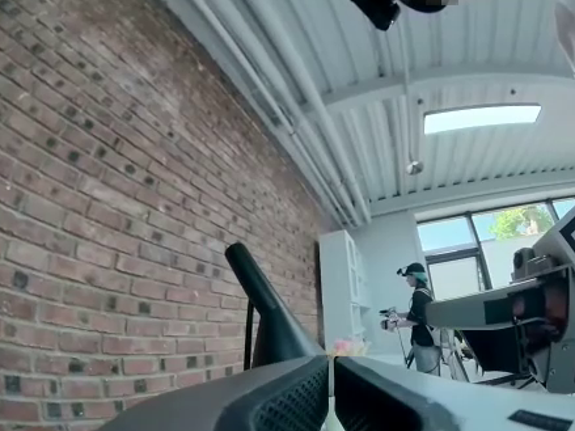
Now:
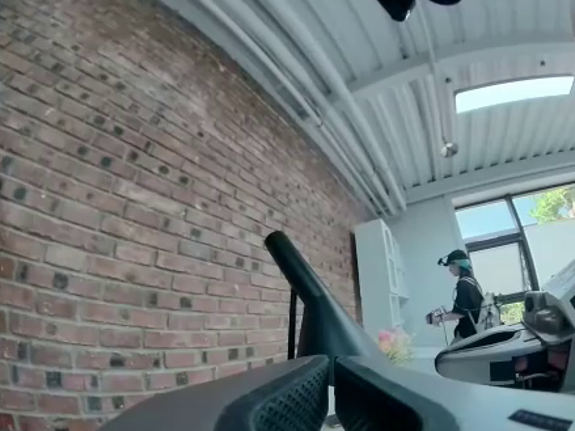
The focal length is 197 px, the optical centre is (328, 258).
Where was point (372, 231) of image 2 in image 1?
[336, 241]
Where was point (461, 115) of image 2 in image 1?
[429, 136]
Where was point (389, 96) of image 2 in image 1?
[362, 112]
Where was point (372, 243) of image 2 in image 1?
[336, 252]
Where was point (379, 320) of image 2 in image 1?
[338, 329]
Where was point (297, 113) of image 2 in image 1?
[271, 120]
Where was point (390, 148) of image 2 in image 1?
[359, 162]
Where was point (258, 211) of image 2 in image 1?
[222, 217]
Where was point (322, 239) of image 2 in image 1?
[286, 247]
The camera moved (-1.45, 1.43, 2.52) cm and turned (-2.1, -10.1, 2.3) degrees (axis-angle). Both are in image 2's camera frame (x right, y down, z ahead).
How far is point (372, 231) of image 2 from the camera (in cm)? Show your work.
Same point in image 1: (336, 241)
Lens distortion: small
Corrected for the turn = (336, 241) rotated by (2.1, 10.1, -2.3) degrees = (371, 232)
Parallax in x = 371 - 372 = -1 px, too small to triangulate
Depth ~ 172.9 cm
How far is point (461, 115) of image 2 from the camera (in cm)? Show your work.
Same point in image 1: (429, 136)
Lens distortion: too large to triangulate
Depth ~ 160.6 cm
